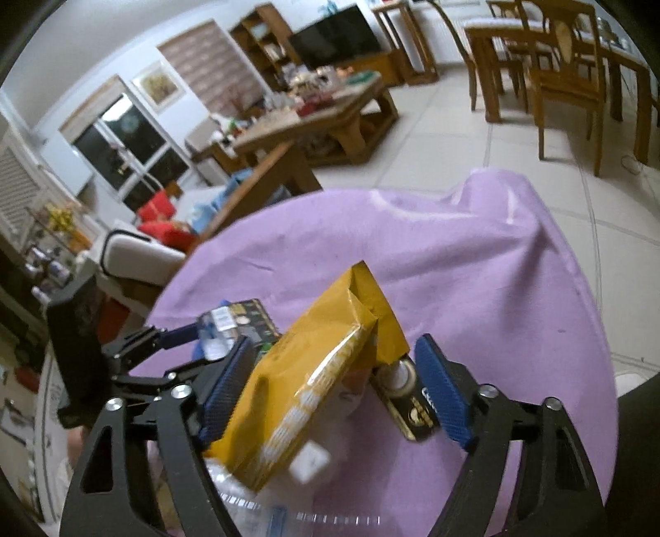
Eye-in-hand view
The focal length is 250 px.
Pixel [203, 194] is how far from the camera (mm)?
1938 mm
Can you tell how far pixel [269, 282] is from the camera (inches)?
11 in
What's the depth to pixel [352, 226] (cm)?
25 cm
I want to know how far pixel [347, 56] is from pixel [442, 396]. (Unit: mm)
3624 mm
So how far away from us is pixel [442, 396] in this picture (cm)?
8 cm
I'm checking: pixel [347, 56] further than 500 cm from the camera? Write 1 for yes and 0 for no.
0
